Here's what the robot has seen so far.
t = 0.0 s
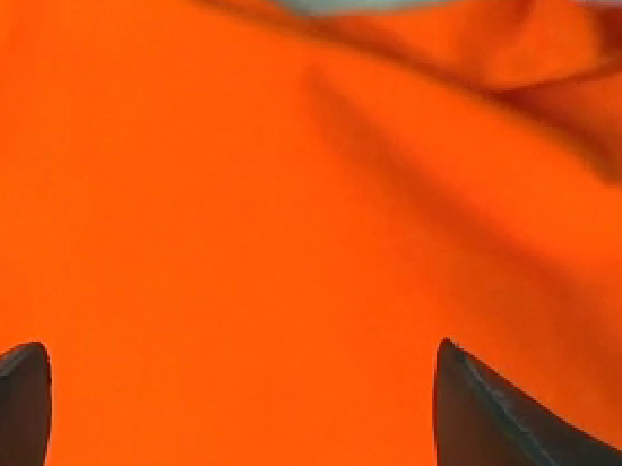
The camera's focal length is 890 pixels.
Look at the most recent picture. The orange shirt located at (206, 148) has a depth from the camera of 319 millimeters.
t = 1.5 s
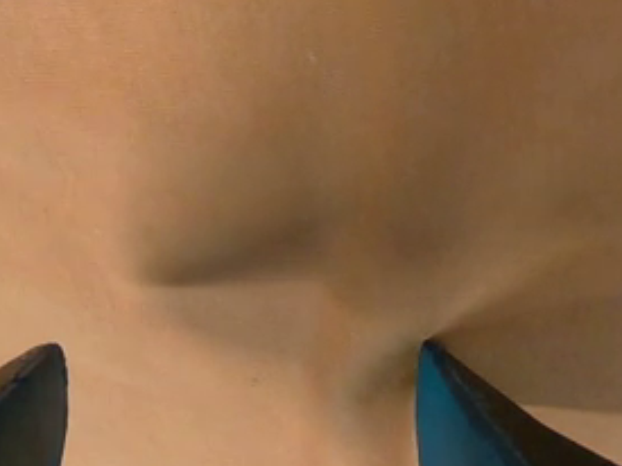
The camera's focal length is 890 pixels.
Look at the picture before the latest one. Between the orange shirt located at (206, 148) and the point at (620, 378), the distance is 159 millimeters.
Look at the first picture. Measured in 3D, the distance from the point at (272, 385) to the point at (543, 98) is 136 millimeters.
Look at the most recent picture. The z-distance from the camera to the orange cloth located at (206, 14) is 120 millimeters.
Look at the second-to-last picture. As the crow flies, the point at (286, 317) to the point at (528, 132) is 105 millimeters.
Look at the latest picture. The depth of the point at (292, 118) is 126 millimeters.
